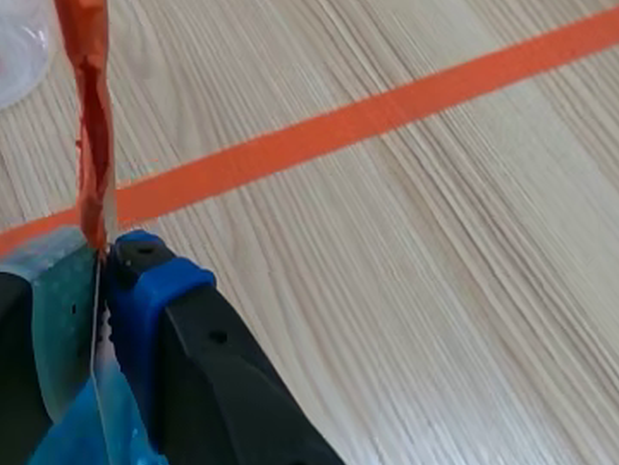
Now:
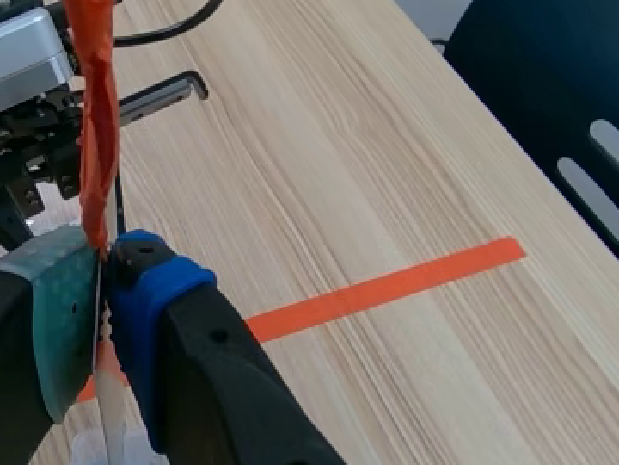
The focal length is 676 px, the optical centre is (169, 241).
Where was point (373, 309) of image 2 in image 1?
[450, 110]
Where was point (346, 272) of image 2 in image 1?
[408, 63]
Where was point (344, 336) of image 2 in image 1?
[407, 148]
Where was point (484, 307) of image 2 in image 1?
[614, 98]
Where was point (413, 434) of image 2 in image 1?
[520, 284]
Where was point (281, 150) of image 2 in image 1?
out of view
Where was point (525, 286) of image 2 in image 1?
out of view
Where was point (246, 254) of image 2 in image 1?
[260, 46]
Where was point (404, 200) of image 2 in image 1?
out of view
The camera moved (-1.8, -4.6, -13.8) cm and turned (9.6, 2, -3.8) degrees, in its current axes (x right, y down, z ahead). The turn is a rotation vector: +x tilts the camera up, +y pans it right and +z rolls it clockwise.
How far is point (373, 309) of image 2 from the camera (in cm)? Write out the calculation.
In image 1: (450, 110)
Lens distortion: small
With the camera's turn undone = (450, 110) rotated by (-9.6, -2, 3.8) degrees = (423, 243)
Shift in y = 243 − 309 = -66 px
Pixels from centre = 243 − 241 = 2 px
Depth = (focal length × move down − pixels from centre × move ahead) ÷ shift = (676 × (-4.6) − 2 × (-13.8)) ÷ (-66) = (-3109.6 − (-27.6)) ÷ (-66) = -3082 ÷ (-66) = 46.7 cm
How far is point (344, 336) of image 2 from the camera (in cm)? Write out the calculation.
In image 1: (407, 148)
Lens distortion: small
With the camera's turn undone = (407, 148) rotated by (-9.6, -2, 3.8) degrees = (381, 277)
Shift in y = 277 − 336 = -59 px
Pixels from centre = 277 − 241 = 36 px
Depth = (focal length × move down − pixels from centre × move ahead) ÷ shift = (676 × (-4.6) − 36 × (-13.8)) ÷ (-59) = (-3109.6 − (-496.8)) ÷ (-59) = -2612.8 ÷ (-59) = 44.3 cm
